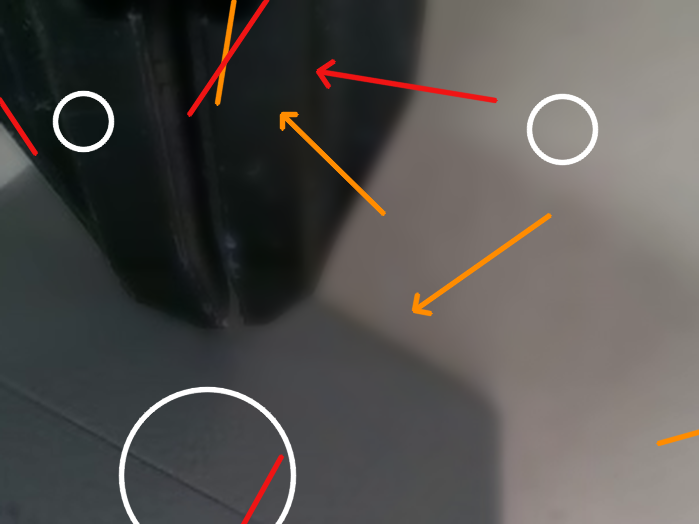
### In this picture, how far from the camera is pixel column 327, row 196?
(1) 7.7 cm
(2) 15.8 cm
(1)

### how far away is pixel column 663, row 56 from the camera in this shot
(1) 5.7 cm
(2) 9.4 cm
(2)

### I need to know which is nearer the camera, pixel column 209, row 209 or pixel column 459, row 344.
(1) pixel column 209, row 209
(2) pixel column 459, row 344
(1)

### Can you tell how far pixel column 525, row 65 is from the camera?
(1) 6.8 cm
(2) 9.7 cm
(2)

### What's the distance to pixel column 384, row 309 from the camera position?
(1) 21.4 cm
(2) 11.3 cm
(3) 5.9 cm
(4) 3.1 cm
(2)

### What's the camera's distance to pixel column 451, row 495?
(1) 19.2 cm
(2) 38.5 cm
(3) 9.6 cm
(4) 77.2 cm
(3)

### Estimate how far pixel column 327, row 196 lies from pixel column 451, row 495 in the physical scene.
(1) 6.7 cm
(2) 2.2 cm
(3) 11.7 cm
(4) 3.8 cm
(4)

